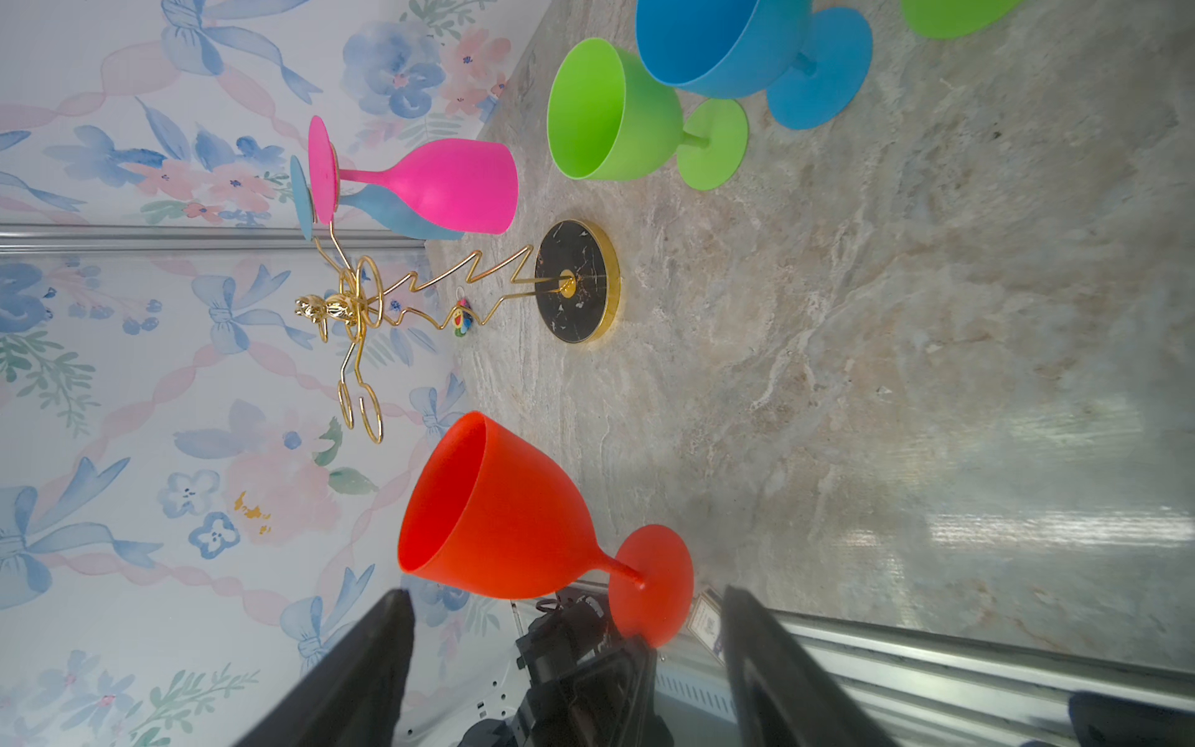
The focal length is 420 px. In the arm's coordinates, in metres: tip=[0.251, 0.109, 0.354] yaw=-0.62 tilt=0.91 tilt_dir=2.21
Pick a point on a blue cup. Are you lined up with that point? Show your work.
Blue cup: pixel (773, 58)
Where the gripper would land if lowered vertically: (920, 375)
Error right in the image ~ -0.067 m
Error up in the image ~ 0.182 m
Image right, in the arm's axes = (cos(yaw), sin(yaw)) = (cos(-0.62), sin(-0.62)) = (0.814, -0.581)
Image up, in the arm's axes = (-sin(yaw), cos(yaw)) = (0.581, 0.814)
Move = error right * image right + error up * image up = -0.067 * (0.814, -0.581) + 0.182 * (0.581, 0.814) = (0.051, 0.187) m
Target = tip + move = (0.251, 0.109) + (0.051, 0.187) = (0.302, 0.296) m
Distance to move = sqrt(0.051**2 + 0.187**2) = 0.194 m
Lined up (within 0.02 m)? 0.194 >= 0.02, so no
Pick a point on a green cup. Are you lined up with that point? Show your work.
Green cup: pixel (607, 86)
Where the gripper would land if lowered vertically: (920, 375)
Error right in the image ~ -0.195 m
Error up in the image ~ 0.203 m
Image right, in the arm's axes = (cos(yaw), sin(yaw)) = (cos(-0.62), sin(-0.62)) = (0.814, -0.581)
Image up, in the arm's axes = (-sin(yaw), cos(yaw)) = (0.581, 0.814)
Move = error right * image right + error up * image up = -0.195 * (0.814, -0.581) + 0.203 * (0.581, 0.814) = (-0.041, 0.279) m
Target = tip + move = (0.251, 0.109) + (-0.041, 0.279) = (0.210, 0.388) m
Distance to move = sqrt((-0.041)**2 + 0.279**2) = 0.282 m
Lined up (within 0.02 m)? 0.282 >= 0.02, so no
